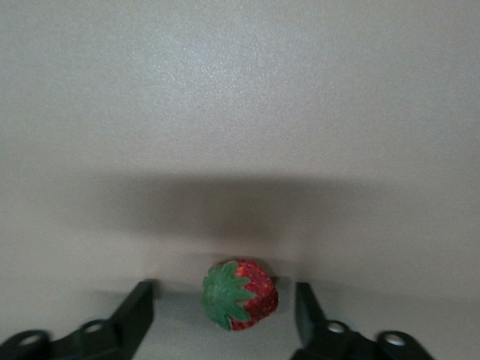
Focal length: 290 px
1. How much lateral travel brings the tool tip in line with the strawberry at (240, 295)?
right 0.010 meters
